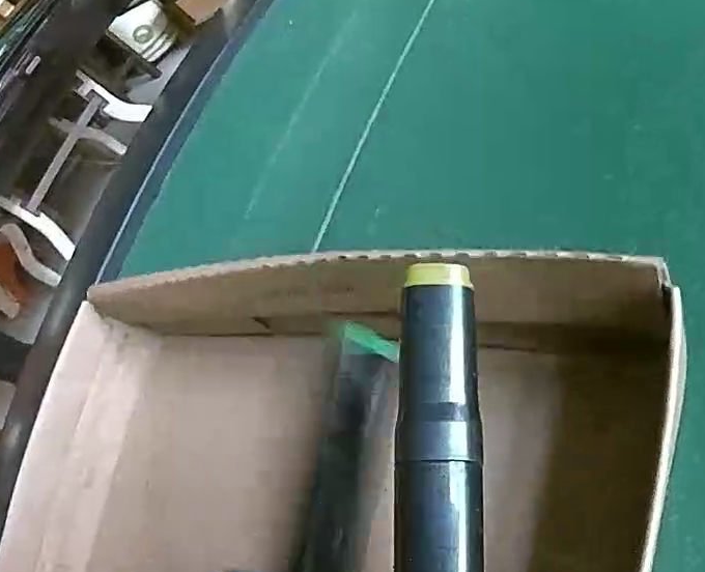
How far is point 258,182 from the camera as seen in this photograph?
0.864 ft

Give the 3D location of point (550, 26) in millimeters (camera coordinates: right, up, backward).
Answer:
(67, 99, -214)

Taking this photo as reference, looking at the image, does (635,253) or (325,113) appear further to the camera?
(325,113)

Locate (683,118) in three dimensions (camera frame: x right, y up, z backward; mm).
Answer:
(90, 53, -162)

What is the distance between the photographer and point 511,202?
18.0cm

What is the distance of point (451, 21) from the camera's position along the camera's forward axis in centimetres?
24.9

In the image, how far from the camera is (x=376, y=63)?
261mm

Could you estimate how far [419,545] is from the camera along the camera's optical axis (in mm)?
91

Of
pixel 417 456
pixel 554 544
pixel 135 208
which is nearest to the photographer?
pixel 417 456

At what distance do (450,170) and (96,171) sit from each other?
2629 mm

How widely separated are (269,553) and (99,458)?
8.9 cm

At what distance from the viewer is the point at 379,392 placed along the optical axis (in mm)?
161

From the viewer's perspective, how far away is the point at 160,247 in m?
0.29

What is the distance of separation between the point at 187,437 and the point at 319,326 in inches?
2.35

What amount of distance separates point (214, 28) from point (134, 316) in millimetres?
253

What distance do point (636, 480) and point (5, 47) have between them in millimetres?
1924

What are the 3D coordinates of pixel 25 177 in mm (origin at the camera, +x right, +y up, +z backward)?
(-971, 378, -1730)

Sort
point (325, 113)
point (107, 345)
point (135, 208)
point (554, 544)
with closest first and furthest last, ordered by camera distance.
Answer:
1. point (554, 544)
2. point (107, 345)
3. point (325, 113)
4. point (135, 208)

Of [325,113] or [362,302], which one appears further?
[325,113]

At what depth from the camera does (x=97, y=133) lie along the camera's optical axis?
7.698ft

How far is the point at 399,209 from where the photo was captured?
0.672 ft

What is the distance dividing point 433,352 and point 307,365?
0.09 meters

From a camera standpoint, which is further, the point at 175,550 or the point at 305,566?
the point at 175,550
